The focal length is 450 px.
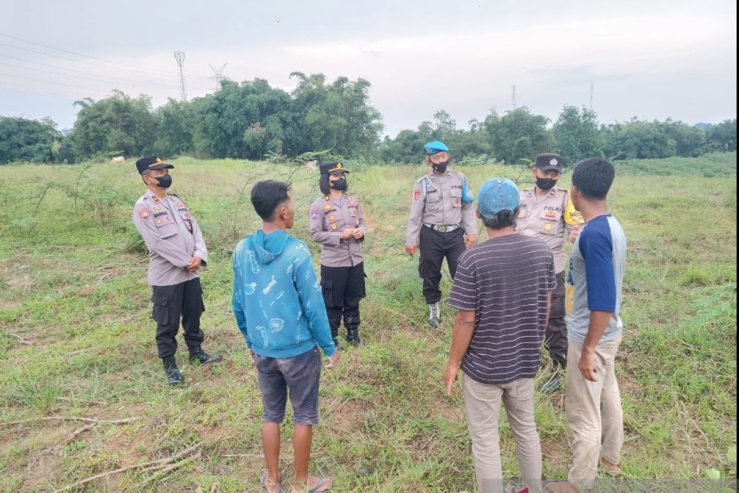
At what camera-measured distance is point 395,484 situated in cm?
245

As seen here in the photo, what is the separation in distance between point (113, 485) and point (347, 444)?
1.33 metres

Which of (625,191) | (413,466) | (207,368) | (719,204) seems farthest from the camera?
(625,191)

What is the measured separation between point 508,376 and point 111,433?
2550mm

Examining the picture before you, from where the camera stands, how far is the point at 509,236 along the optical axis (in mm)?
1962

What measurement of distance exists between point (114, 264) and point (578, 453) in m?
6.59

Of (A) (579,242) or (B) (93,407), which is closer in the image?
(A) (579,242)

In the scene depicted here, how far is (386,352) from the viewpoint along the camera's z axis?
3654 millimetres

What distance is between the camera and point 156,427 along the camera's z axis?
116 inches

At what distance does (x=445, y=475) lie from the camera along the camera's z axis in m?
2.53

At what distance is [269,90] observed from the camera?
92.4 ft

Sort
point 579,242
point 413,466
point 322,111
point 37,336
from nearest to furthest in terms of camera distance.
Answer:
point 579,242 → point 413,466 → point 37,336 → point 322,111

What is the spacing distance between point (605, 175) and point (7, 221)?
10.2 m

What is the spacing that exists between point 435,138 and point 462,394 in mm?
26591

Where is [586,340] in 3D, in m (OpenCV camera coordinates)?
(1.01, 0.44, 2.08)

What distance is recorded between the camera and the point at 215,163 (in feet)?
66.3

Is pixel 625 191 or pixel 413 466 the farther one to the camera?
pixel 625 191

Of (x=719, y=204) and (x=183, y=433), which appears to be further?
(x=719, y=204)

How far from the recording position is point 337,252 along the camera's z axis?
12.7 ft

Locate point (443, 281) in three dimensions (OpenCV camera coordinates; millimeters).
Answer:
(890, 425, 5363)

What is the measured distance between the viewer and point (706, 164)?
2384 cm

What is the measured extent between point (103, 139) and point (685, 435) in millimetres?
34328

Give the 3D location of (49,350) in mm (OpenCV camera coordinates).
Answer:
(-2948, 962, 4121)
